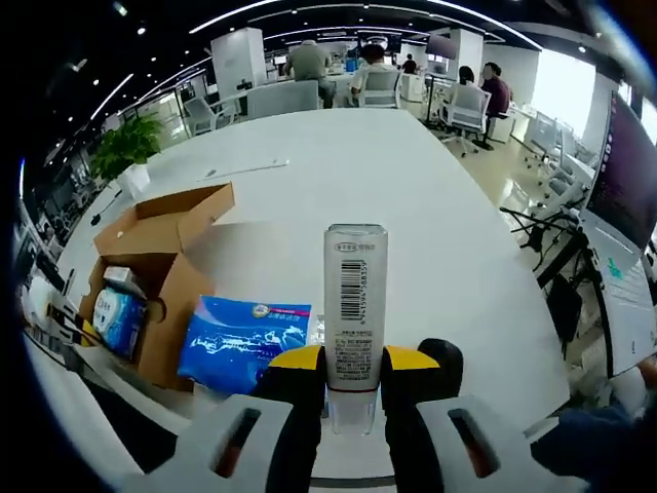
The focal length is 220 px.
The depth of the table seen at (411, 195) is 38.9cm.
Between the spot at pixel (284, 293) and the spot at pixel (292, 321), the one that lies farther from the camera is the spot at pixel (284, 293).
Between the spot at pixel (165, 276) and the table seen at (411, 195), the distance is 43.9cm.
